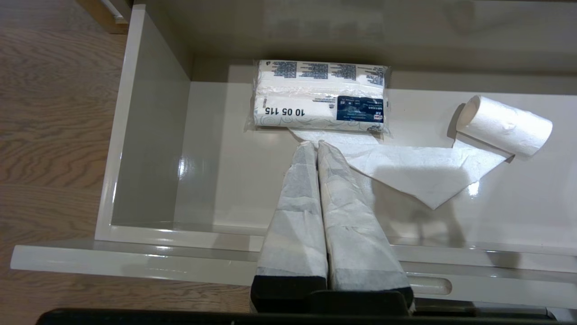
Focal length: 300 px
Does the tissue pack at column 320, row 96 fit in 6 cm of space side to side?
no
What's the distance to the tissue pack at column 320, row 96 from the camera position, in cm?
Roughly 42.5 cm from the viewpoint.
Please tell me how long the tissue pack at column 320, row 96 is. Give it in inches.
around 7.6 in
